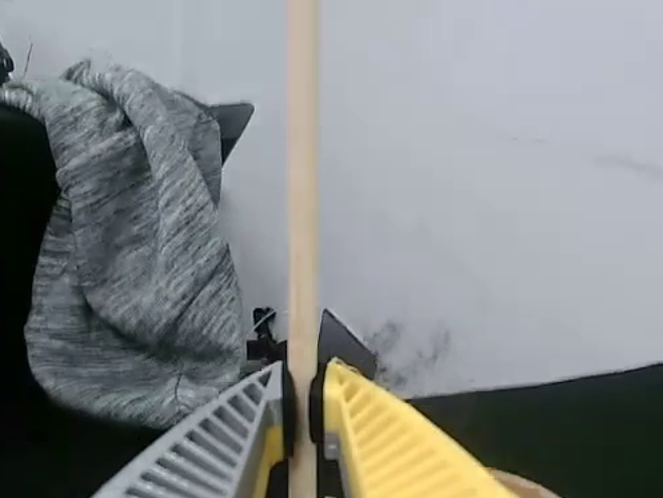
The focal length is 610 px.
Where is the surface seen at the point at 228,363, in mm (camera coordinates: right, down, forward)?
(-76, 85, 447)

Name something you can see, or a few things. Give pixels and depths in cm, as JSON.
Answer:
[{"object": "grey cloth", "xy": [120, 262], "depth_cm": 46.0}]

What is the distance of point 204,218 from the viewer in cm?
45.8

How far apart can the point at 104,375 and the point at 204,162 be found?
7.74 inches

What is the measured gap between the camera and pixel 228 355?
0.445 meters

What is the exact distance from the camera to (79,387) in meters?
0.448

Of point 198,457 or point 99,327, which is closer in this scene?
point 198,457

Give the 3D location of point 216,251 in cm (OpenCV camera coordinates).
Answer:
(-8.6, 0.2, 45.6)

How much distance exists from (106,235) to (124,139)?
0.072m

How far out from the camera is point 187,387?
0.439 meters

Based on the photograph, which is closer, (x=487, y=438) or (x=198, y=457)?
(x=198, y=457)

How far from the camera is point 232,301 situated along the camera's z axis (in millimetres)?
453

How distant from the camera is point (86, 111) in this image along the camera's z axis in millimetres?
445

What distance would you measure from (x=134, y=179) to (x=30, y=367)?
0.594 feet

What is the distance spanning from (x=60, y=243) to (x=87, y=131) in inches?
3.68

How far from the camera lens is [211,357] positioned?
44.9cm

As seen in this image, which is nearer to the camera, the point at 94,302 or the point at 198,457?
the point at 198,457

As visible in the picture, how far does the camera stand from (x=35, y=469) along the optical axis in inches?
16.42
